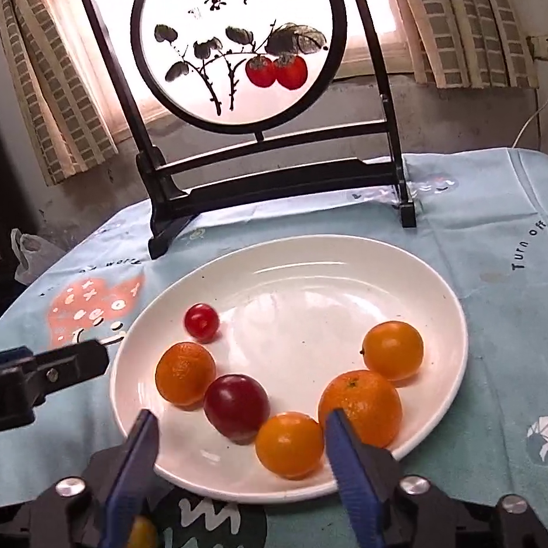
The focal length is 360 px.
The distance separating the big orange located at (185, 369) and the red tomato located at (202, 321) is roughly 3 inches.
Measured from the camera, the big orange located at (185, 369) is 9 inches away.
